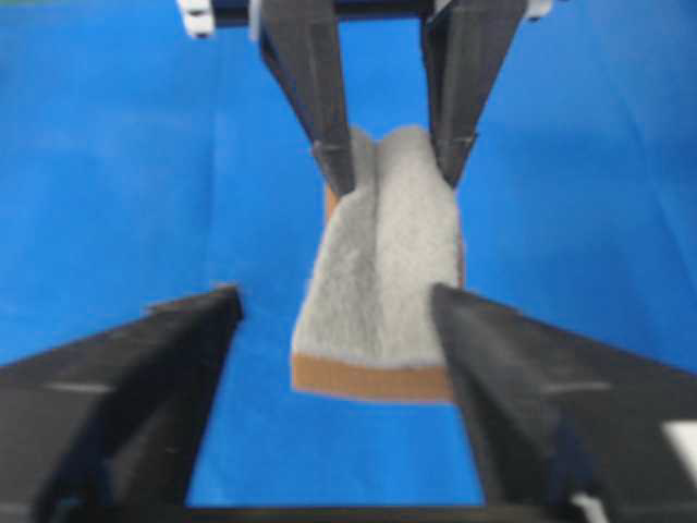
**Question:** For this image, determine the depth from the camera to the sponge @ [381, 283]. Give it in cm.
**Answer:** 23.4 cm.

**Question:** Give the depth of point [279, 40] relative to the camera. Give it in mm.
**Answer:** 234 mm.

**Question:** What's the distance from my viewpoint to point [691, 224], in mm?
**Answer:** 423 mm.

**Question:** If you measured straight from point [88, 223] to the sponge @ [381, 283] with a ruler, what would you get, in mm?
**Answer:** 292 mm.

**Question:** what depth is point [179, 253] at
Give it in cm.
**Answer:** 44.0 cm.

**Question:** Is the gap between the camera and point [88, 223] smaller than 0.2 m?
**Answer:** Nope.

